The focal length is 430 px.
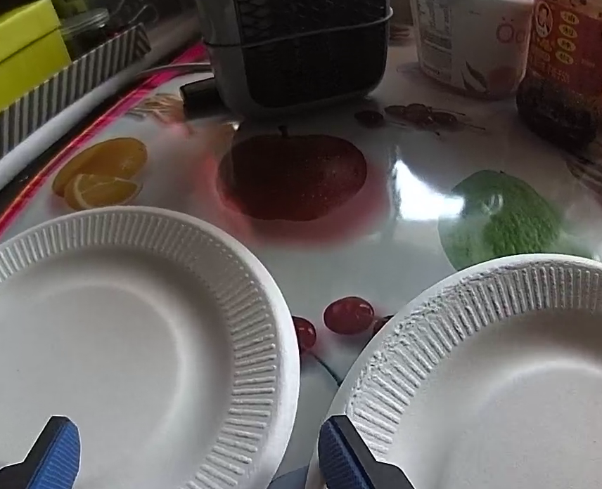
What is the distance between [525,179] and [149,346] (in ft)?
0.71

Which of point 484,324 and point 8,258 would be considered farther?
point 8,258

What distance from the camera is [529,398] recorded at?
0.455ft

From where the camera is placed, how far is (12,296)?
6.65 inches

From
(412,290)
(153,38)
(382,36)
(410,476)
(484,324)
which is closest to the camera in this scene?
(410,476)

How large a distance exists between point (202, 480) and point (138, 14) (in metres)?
0.54

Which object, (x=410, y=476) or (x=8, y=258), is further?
(x=8, y=258)

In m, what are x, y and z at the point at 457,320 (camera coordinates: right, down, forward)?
(0.056, 0.024, 0.144)

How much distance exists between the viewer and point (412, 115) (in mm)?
274

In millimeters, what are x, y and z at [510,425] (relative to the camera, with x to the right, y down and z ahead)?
(78, 59, 132)

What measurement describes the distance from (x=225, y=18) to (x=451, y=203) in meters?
0.15

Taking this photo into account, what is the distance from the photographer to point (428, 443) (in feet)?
0.42

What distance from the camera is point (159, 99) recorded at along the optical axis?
1.019 feet

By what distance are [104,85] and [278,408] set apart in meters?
0.39

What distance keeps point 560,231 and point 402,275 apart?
98 mm

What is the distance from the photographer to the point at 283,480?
12.4cm

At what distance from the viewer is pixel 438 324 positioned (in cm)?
14.2

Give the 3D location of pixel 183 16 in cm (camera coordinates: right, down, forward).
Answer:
(-13.7, -31.4, 51.5)

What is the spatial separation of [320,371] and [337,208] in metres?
0.09

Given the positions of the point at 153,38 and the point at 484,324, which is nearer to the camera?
the point at 484,324

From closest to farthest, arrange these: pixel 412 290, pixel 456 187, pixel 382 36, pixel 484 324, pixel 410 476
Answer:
1. pixel 410 476
2. pixel 484 324
3. pixel 412 290
4. pixel 456 187
5. pixel 382 36

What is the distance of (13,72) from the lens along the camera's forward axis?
0.32 metres

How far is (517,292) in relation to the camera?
0.494ft
